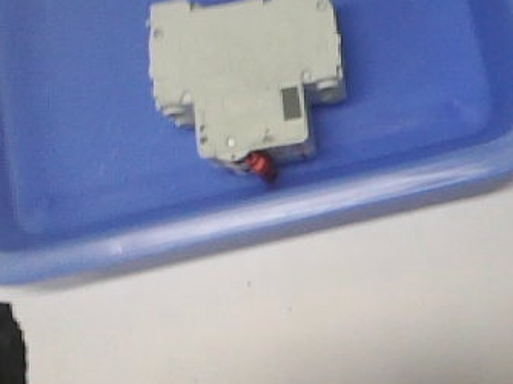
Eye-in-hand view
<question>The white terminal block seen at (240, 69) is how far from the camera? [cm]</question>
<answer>Close to 29.7 centimetres.</answer>
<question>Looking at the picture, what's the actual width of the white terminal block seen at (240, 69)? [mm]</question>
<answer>Just about 75 millimetres.</answer>
